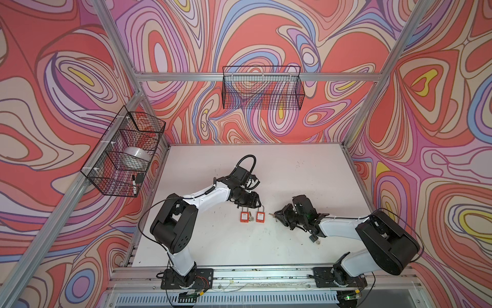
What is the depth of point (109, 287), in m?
0.729
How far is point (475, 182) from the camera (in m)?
0.554
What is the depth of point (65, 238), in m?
0.573
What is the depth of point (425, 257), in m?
0.712
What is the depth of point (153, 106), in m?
1.044
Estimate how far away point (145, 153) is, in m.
0.762
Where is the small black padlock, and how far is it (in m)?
(313, 238), 0.850 m
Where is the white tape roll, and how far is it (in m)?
(138, 159), 0.716 m
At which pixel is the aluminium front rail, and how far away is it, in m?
(137, 279), 0.753 m
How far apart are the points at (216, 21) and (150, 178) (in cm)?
85.4
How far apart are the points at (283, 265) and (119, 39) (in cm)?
117.0
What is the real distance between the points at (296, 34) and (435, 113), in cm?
61.8
